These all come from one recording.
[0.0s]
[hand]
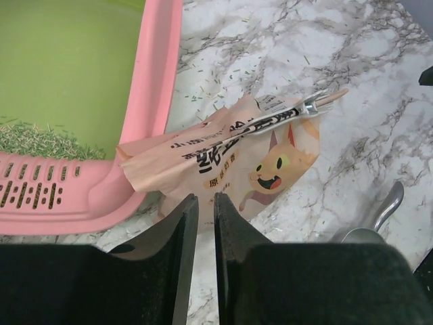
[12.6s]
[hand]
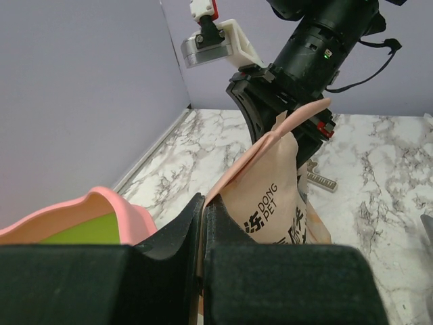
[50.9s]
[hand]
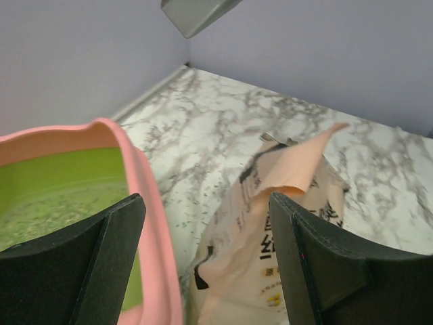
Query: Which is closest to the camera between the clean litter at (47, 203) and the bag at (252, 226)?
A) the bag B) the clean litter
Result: A)
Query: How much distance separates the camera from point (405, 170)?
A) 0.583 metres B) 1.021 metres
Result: A)
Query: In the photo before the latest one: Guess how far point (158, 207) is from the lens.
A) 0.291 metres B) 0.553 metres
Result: B)
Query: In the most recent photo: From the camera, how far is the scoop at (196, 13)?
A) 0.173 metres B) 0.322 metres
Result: B)
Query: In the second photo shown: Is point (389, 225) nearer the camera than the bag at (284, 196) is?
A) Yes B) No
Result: B)
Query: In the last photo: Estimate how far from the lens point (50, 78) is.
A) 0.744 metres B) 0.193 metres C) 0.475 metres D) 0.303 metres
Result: C)
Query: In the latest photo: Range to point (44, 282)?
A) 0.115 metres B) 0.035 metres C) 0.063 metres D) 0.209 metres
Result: C)
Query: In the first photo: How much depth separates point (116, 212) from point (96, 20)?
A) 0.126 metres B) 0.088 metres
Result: A)
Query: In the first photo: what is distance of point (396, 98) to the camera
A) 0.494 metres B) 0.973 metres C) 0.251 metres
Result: A)
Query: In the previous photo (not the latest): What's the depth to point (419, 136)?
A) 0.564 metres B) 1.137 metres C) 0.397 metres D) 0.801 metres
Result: A)
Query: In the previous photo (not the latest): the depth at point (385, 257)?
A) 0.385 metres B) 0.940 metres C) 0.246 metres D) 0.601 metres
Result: A)
